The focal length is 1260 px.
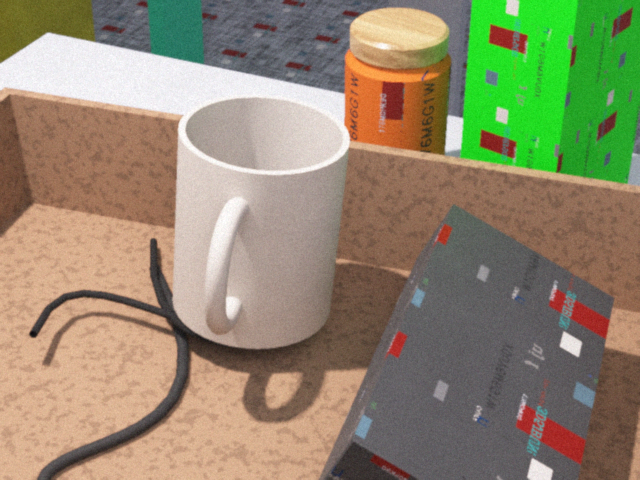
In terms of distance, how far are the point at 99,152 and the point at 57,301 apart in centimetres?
11.2

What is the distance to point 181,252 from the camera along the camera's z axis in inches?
24.04

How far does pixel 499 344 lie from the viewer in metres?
0.550

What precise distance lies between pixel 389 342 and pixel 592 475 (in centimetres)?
11.5

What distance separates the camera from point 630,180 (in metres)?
0.790

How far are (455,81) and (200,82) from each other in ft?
5.081

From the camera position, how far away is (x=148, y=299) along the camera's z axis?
2.217ft

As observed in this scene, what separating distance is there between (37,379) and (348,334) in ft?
0.517

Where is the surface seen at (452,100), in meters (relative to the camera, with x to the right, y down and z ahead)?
(0.254, -0.267, 2.423)

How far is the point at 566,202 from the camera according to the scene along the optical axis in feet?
2.122

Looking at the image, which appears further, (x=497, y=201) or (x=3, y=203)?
(x=3, y=203)

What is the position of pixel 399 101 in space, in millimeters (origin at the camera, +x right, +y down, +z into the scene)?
(44, -77, 701)

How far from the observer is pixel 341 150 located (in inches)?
23.19

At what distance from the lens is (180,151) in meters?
0.588

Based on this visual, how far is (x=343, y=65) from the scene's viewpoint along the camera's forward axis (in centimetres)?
302.5

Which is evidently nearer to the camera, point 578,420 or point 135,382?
point 578,420

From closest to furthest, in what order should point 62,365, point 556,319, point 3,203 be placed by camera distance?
point 556,319, point 62,365, point 3,203

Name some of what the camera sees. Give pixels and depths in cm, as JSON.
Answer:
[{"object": "jar", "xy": [398, 80], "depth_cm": 69.5}]
